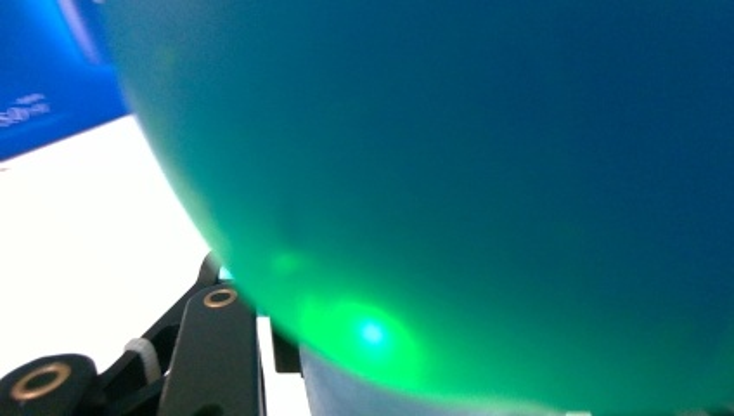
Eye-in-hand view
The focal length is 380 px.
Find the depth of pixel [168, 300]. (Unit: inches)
8.0 in.
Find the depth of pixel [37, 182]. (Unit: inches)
10.8 in.
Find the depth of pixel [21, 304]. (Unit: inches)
8.0 in.
